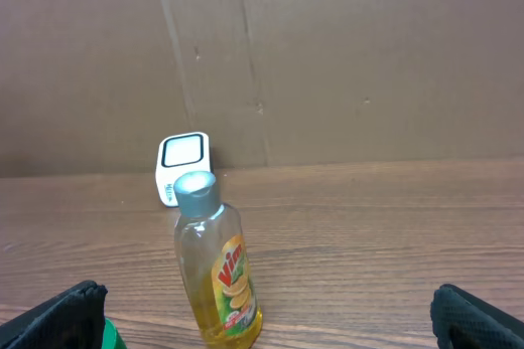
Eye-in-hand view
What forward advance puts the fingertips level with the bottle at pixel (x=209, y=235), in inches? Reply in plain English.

Moving straight along its axis, the tool tip reaches the level of the bottle at pixel (x=209, y=235) after 5.1 in.

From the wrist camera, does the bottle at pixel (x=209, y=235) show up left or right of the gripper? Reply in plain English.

To center on the bottle at pixel (x=209, y=235), the arm must translate left.

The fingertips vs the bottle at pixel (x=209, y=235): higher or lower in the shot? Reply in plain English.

The fingertips are lower in the shot.

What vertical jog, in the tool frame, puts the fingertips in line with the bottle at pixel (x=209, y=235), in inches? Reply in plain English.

The up/down move of the end effector in its own frame that lines it up with the bottle at pixel (x=209, y=235) is 2.6 in down.

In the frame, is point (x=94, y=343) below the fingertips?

Yes.

